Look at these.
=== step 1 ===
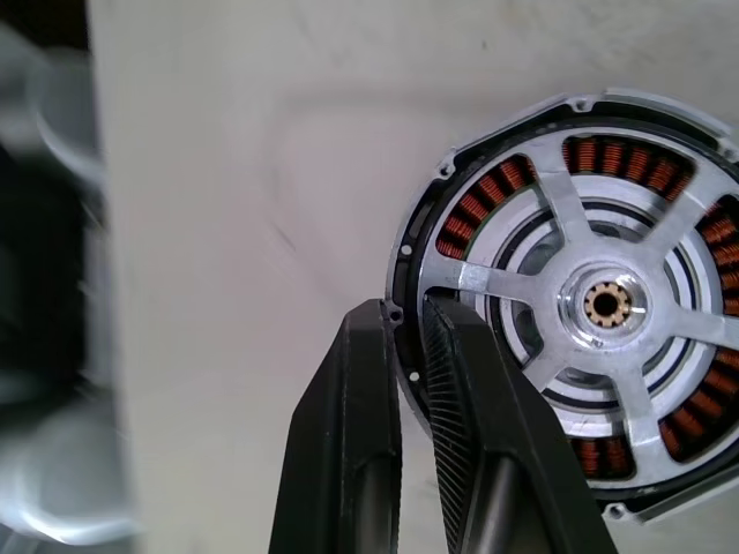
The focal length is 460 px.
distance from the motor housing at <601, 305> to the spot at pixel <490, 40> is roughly 90 mm
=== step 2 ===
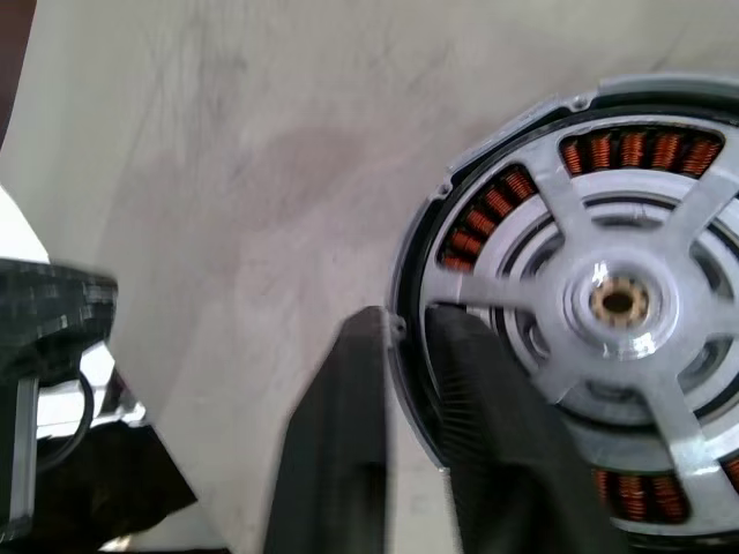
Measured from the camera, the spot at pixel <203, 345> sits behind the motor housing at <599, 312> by 128 mm.
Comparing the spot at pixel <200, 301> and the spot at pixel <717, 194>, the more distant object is the spot at pixel <200, 301>.
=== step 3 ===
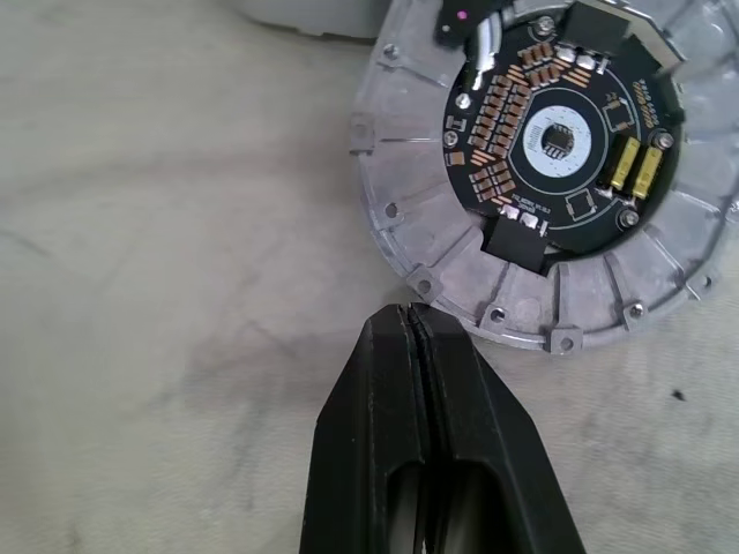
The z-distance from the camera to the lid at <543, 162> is 102 mm.
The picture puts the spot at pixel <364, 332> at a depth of 82 mm.
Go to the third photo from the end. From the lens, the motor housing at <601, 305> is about 92 mm away.
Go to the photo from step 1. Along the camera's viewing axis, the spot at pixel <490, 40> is 137 mm out.
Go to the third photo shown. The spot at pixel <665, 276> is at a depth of 101 mm.
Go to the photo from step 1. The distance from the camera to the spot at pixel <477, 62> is 137 mm.
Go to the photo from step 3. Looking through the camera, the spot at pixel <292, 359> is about 121 mm away.
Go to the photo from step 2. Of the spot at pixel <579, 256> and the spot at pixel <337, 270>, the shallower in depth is the spot at pixel <579, 256>.
